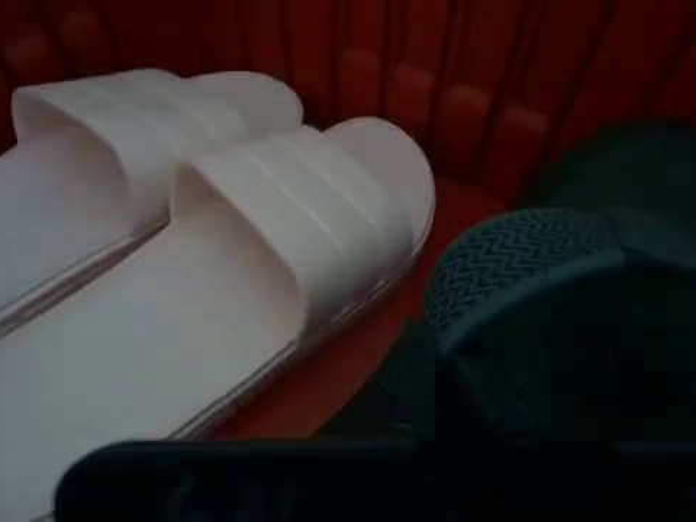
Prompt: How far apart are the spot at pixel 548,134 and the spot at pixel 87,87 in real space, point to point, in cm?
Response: 22.3

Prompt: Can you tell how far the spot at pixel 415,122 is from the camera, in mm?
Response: 271

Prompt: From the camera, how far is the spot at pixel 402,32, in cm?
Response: 23.8

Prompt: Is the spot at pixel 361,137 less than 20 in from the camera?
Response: Yes.

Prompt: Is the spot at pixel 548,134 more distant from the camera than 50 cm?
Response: No.

